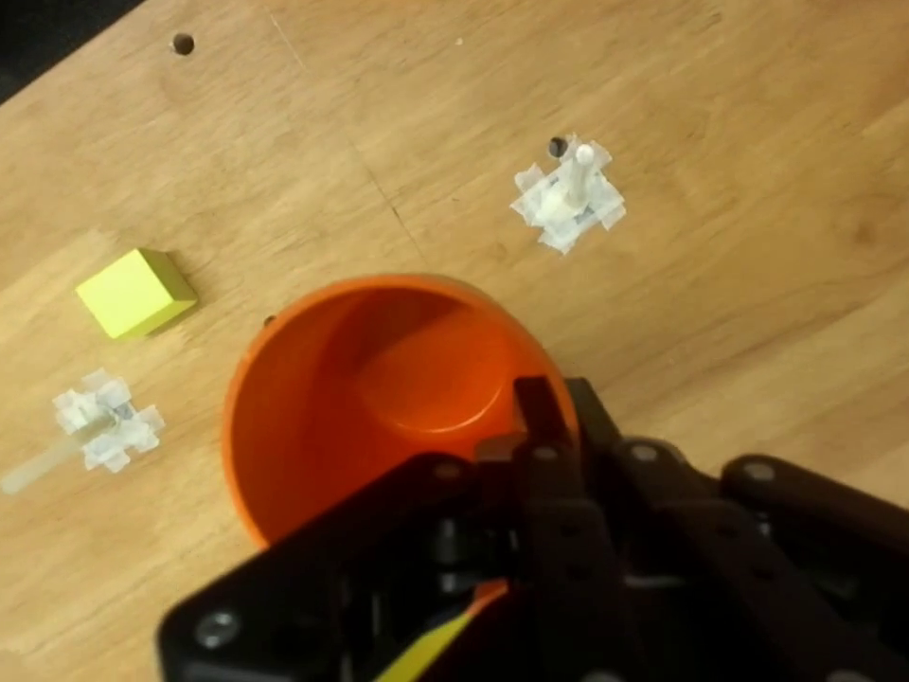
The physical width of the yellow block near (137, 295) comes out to 41 mm.
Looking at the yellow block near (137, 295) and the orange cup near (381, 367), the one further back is the yellow block.
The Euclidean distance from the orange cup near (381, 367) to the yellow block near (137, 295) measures 145 mm.
